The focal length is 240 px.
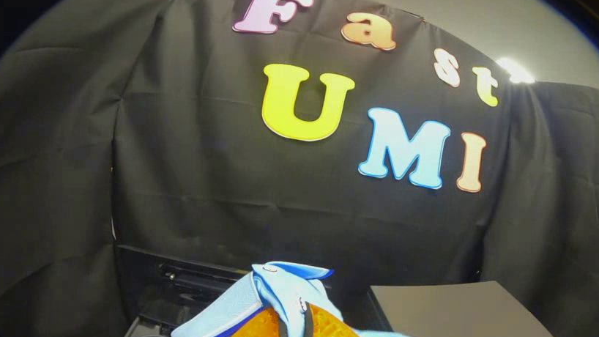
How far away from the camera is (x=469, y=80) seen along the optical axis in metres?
0.881

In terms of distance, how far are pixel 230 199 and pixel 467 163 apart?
0.998m

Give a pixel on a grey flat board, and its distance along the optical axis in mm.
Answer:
[465,333], 181 mm

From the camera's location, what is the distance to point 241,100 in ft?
2.528

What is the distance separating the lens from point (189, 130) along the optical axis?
0.717 metres

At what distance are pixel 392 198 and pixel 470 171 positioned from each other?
1.436 ft

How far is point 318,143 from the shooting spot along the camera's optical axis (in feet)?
2.715

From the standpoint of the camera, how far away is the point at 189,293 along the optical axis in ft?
0.990

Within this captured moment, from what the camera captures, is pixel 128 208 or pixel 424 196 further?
pixel 424 196

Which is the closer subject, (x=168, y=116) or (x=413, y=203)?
(x=168, y=116)

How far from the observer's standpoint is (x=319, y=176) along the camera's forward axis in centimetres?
83.2

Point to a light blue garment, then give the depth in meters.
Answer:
(282, 292), 0.120 meters

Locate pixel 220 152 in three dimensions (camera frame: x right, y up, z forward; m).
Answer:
(-0.259, 0.067, 0.767)

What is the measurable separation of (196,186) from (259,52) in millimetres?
588

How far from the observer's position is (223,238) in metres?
0.795

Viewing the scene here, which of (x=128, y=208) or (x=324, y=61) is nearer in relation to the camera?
(x=128, y=208)

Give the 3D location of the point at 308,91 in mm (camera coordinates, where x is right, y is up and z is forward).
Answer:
(31, 320, 818)

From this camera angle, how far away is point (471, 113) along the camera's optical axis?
34.62 inches

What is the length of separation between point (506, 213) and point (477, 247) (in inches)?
10.03
